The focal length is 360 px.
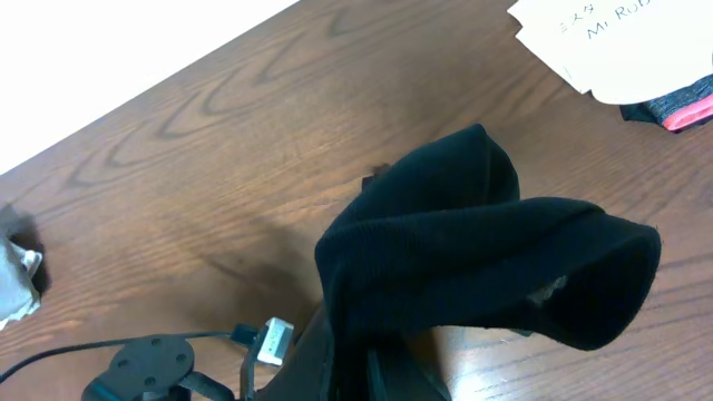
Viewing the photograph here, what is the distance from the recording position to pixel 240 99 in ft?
1.893

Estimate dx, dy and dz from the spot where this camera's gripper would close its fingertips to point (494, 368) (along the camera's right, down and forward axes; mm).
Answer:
(154, 150, 297)

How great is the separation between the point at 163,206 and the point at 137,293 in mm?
137

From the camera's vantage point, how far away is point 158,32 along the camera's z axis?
552 millimetres

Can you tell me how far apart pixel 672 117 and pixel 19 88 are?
0.875m

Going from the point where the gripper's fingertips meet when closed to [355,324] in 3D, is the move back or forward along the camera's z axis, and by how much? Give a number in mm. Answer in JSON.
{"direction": "back", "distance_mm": 17}

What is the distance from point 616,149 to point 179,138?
0.616 m

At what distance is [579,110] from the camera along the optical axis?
0.427 metres

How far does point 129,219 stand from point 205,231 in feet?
0.497

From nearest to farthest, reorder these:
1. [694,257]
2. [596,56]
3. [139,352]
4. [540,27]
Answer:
[139,352], [694,257], [596,56], [540,27]

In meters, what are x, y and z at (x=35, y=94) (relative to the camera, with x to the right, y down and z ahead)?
(-0.511, -0.168, 0.575)

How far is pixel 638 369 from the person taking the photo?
1.165ft

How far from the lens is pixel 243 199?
0.532 metres

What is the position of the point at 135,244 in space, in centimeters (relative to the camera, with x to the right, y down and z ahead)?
(-34.5, 7.3, 57.0)

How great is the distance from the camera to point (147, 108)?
0.633 meters

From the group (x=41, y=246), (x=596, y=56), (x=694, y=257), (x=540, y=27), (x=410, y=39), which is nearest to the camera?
(x=694, y=257)

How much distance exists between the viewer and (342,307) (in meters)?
0.080

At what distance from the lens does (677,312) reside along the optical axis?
357 millimetres

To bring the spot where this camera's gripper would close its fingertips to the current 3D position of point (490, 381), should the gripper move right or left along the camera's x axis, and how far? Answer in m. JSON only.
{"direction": "right", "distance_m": 0.149}

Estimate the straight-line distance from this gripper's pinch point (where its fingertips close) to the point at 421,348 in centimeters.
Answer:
36.0

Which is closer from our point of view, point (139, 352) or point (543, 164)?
point (139, 352)

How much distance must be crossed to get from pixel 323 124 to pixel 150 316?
38.1cm

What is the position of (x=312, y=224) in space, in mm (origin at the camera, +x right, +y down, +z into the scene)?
(-55, 35, 492)

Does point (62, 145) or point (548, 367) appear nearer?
point (548, 367)

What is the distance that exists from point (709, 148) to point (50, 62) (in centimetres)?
85.8

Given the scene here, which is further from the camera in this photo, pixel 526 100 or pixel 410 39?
pixel 410 39

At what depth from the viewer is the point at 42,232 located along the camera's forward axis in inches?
25.00
